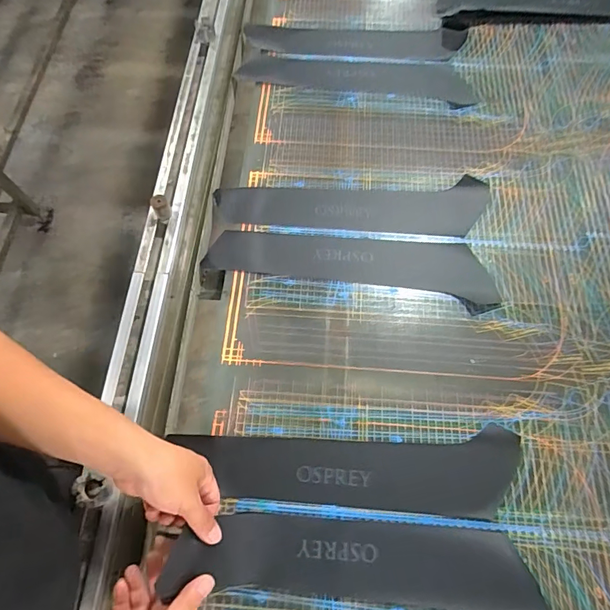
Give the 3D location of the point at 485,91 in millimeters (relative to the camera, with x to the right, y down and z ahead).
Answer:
(347, -410, 821)

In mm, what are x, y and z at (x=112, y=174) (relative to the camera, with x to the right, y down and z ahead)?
(-709, -481, 1574)

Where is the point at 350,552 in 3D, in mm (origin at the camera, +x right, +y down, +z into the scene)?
(53, 287, 495)

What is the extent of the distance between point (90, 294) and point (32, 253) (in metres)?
0.28

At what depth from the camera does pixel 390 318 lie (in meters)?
0.62

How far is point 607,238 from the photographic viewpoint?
0.68 meters

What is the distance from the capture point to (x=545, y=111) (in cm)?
80.6

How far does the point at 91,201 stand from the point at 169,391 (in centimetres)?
124.0

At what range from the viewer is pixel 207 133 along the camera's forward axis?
0.75 metres

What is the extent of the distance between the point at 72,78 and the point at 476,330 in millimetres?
2010

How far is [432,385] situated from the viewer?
57.6cm

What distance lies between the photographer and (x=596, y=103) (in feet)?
2.70

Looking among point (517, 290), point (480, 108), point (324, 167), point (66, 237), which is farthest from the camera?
point (66, 237)

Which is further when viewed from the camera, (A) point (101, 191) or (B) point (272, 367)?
(A) point (101, 191)

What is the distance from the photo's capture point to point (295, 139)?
29.74 inches

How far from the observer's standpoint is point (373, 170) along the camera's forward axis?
2.386 ft

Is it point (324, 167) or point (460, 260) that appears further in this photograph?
point (324, 167)

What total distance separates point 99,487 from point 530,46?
111.0 centimetres

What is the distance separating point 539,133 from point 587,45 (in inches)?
12.27

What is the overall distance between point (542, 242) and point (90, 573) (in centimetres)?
75.7

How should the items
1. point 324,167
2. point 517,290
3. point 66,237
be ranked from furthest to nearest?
1. point 66,237
2. point 324,167
3. point 517,290

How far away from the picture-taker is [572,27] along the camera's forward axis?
93.8cm
